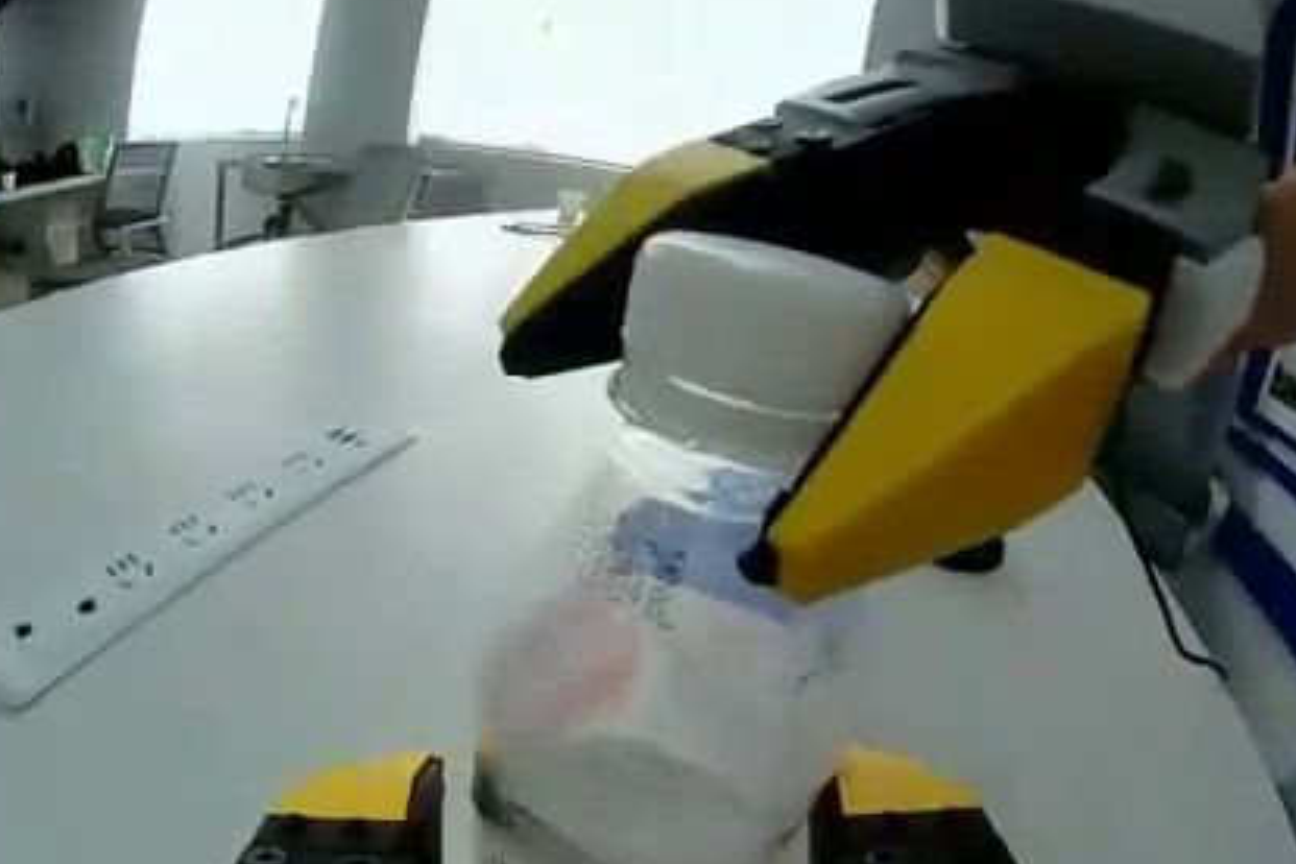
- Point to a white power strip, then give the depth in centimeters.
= (186, 546), 25.8 cm
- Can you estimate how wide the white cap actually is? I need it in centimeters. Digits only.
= 2.7
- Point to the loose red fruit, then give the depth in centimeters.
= Not in frame.
